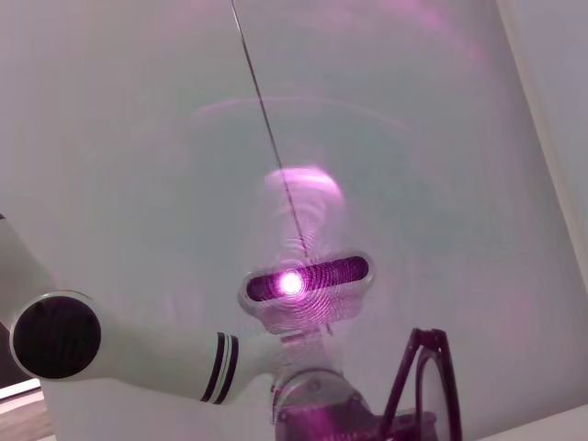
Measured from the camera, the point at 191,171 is 76.9 cm away.
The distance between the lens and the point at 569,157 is 82.2 cm.
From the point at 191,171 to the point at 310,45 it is 24.3 cm.
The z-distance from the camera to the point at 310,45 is 78.7 cm.
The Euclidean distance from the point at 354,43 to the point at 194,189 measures 30.7 cm.
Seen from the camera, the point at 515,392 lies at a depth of 81.9 cm.
